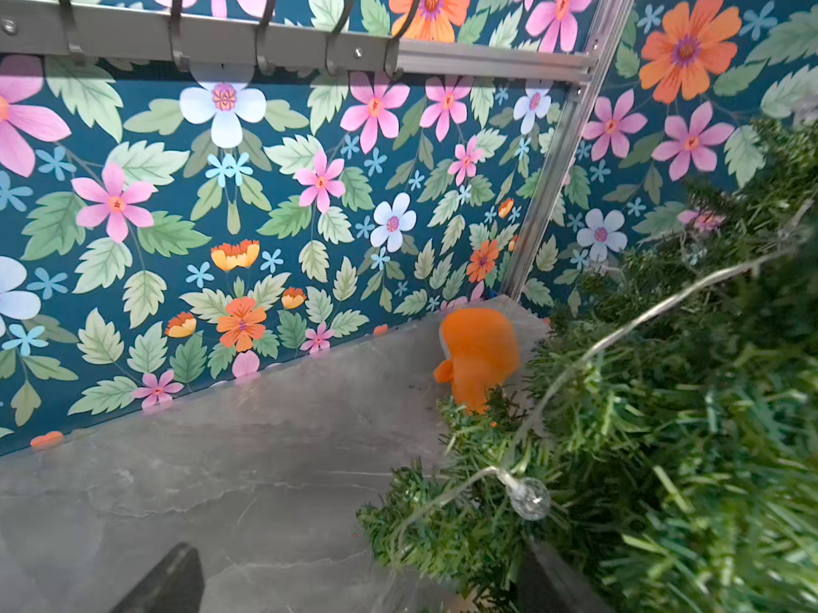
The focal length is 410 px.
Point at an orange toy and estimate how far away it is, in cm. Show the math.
Pixel: (478, 337)
Edge pixels: (441, 326), (506, 379)
Apparent size = sqrt((506 - 441)^2 + (379 - 326)^2) = 84 px
Physical size ≈ 12.3 cm
Depth = focal length * physical size / apparent size = 410 * 12.3 / 84 = 60.0 cm
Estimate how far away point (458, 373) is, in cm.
58.4
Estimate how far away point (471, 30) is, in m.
0.522
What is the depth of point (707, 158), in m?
0.586
